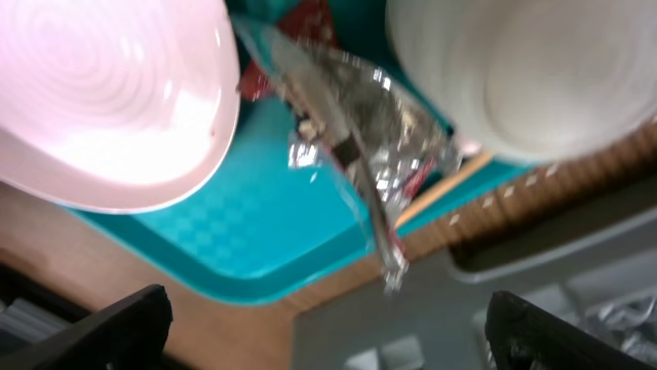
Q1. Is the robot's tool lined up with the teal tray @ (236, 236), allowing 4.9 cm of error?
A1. no

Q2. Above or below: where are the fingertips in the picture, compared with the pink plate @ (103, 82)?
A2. below

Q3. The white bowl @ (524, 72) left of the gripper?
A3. no

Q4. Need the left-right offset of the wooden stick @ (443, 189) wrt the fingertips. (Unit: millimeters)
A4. right: 64

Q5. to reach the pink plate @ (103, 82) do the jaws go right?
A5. no

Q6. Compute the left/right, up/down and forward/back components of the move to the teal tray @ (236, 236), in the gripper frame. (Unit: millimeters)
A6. left: 66, down: 65, forward: 127

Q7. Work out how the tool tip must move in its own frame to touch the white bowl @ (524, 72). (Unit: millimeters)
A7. right: 47, up: 62, forward: 12

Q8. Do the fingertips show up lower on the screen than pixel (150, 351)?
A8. no

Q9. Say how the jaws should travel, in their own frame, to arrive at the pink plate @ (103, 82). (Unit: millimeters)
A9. left: 118, up: 45, forward: 107

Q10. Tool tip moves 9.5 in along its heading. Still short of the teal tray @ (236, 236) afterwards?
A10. no

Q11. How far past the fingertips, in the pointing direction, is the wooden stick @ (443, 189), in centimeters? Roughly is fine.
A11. 10

